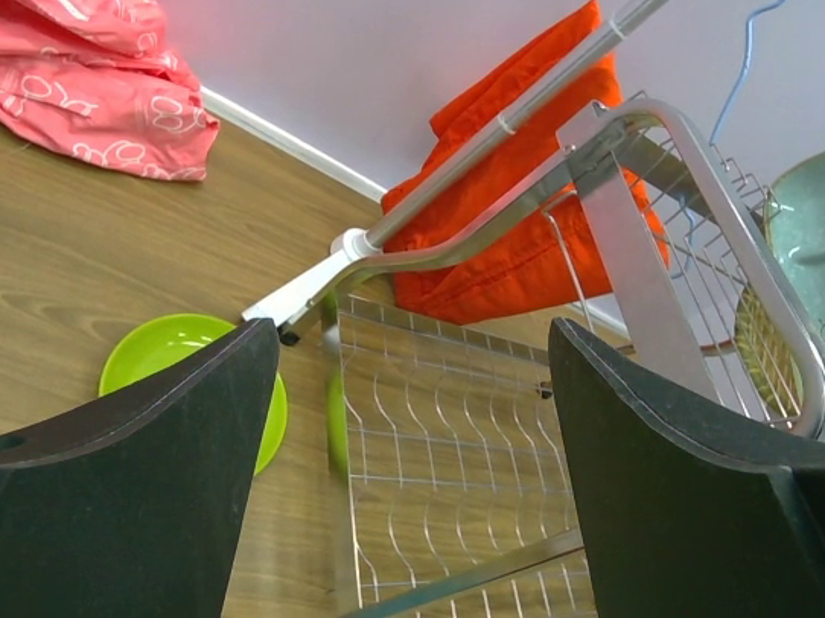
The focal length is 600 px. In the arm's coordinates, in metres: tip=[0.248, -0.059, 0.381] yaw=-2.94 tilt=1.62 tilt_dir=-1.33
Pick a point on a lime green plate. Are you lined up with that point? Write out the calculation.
Lime green plate: pixel (166, 340)
Where the gripper would land if lowered straight down: below the image
Offset right in the image ≈ 0.010 m
Offset up in the image ≈ 0.205 m
Image right, in the arm's axes = (cos(yaw), sin(yaw)) = (cos(-2.94), sin(-2.94)) = (-0.980, -0.200)
Image up, in the arm's axes = (-sin(yaw), cos(yaw)) = (0.200, -0.980)
Move = offset right × image right + offset up × image up = 0.010 × (-0.980, -0.200) + 0.205 × (0.200, -0.980) = (0.031, -0.203) m
Goal = tip + move = (0.248, -0.059) + (0.031, -0.203) = (0.279, -0.262) m
Length of the move = √(0.031² + (-0.203)²) = 0.205 m
Lined up (within 0.02 m)? 0.205 ≥ 0.02, so no
